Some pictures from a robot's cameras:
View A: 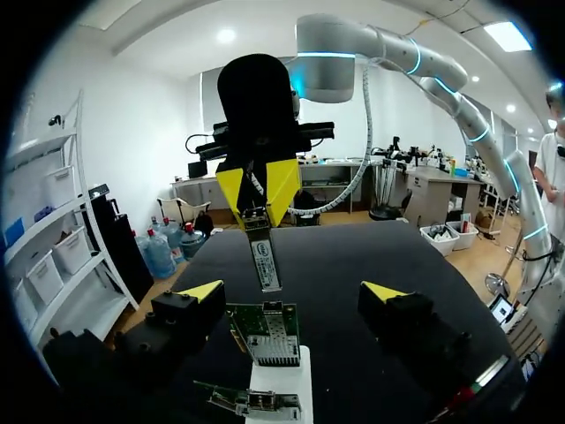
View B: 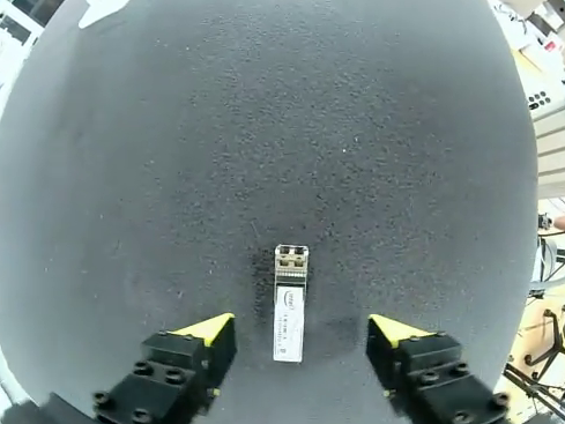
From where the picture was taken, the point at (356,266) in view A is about 0.4 m away.
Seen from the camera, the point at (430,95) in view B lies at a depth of 0.1 m.
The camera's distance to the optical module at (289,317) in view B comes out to 0.1 m.
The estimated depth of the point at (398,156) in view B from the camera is 0.1 m.
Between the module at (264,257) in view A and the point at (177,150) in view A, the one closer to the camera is the module at (264,257) in view A.
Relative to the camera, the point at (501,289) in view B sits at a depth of 0.1 m.
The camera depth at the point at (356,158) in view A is 2.6 m.
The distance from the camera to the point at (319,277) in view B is 0.1 m.
